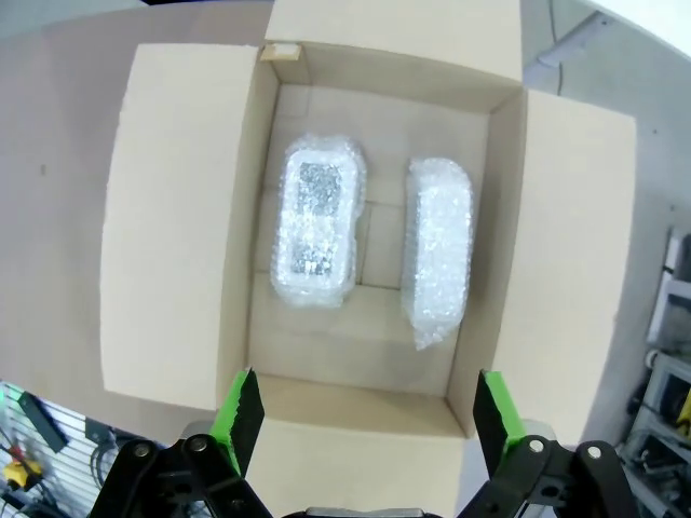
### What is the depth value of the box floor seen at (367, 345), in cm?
44.6 centimetres

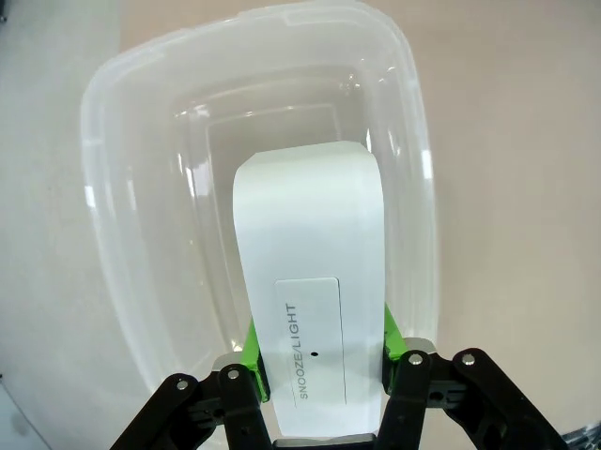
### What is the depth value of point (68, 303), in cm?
38.1 centimetres

